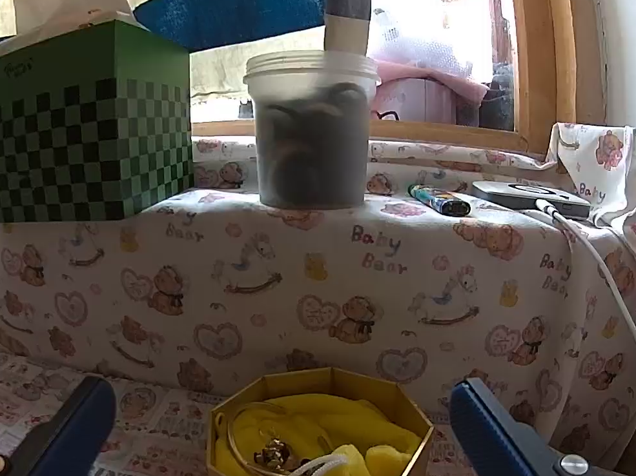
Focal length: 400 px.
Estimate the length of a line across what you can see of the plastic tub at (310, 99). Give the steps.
Real size ≈ 7.7 cm
Edges: (256, 131), (369, 128)
Apparent size = √((369 - 256)² + (131 - 128)²) = 113 px
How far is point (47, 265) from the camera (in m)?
0.29
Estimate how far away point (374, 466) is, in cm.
17.0
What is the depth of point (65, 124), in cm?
22.1
